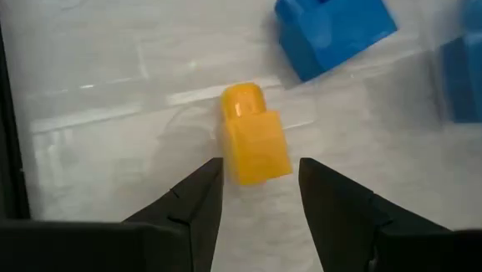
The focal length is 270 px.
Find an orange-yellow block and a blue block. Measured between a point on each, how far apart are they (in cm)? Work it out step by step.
Orange-yellow block: at (256, 160), depth ≈ 15.4 cm
Blue block: at (335, 19), depth ≈ 16.6 cm
Difference across the image ≈ 9.9 cm
Depth difference = 16.6 - 15.4 = 1.2 cm
Total distance = sqrt(difference across the image^2 + depth difference^2) = sqrt(9.9^2 + 1.2^2) = 10.0 cm
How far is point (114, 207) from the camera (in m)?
0.167
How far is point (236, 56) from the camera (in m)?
0.191
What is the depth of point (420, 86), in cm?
21.2
